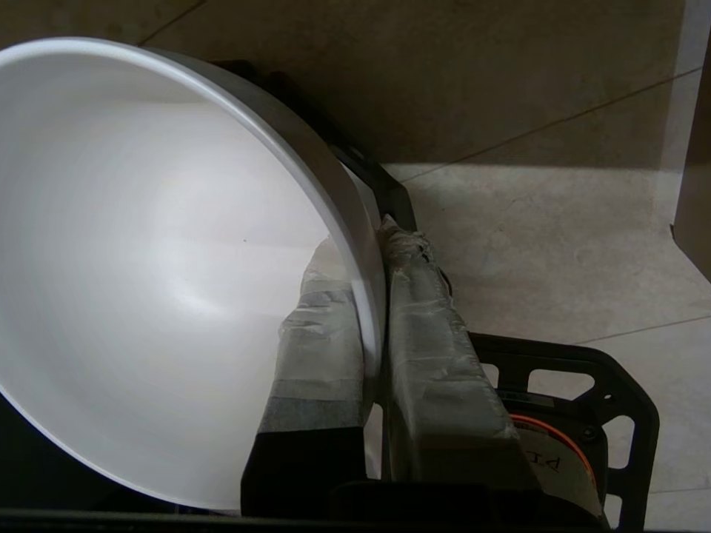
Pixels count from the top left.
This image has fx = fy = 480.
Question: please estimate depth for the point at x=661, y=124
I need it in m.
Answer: approximately 0.576 m

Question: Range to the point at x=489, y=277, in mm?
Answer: approximately 721 mm

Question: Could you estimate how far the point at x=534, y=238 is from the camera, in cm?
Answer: approximately 67.7 cm

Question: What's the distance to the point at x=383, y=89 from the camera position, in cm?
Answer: approximately 62.6 cm

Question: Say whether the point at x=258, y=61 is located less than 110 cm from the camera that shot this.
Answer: yep

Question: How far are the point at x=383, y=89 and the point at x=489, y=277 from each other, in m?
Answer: approximately 0.313 m

